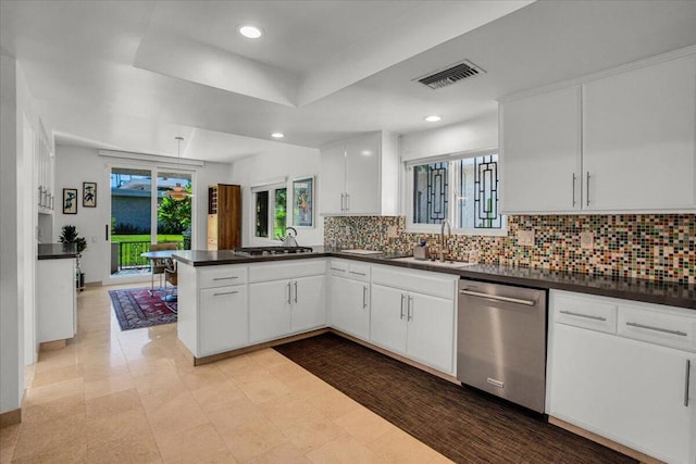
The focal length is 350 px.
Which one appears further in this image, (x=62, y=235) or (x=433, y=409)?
(x=62, y=235)

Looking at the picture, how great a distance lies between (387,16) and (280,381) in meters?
2.70

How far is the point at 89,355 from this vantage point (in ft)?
10.6

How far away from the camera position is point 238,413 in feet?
7.59

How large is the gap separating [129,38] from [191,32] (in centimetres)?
37

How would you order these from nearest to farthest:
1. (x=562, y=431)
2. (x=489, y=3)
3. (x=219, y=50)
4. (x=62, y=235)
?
1. (x=489, y=3)
2. (x=562, y=431)
3. (x=219, y=50)
4. (x=62, y=235)

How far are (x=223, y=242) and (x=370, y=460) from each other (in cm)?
612

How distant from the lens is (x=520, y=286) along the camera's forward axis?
2.31 metres

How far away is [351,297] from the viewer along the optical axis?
3611 millimetres

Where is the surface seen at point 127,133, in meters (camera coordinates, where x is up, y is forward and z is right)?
(1.46, 5.16, -3.26)

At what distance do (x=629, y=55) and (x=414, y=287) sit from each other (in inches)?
81.1

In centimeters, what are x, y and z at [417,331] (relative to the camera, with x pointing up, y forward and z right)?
(-85, 296, 59)

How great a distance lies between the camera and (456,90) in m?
2.58

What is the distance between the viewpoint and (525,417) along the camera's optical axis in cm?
228

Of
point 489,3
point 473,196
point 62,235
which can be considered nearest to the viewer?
point 489,3

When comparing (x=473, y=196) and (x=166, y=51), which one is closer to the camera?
(x=166, y=51)

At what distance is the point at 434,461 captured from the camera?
1.86 metres

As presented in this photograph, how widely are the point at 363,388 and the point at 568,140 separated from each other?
7.53 feet

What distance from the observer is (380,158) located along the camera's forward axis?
12.3 feet

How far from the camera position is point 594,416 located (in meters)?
2.00

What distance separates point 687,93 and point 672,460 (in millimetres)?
1925

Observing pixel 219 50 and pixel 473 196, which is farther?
pixel 473 196

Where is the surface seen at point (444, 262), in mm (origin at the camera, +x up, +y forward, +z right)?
(-272, 3119, 861)
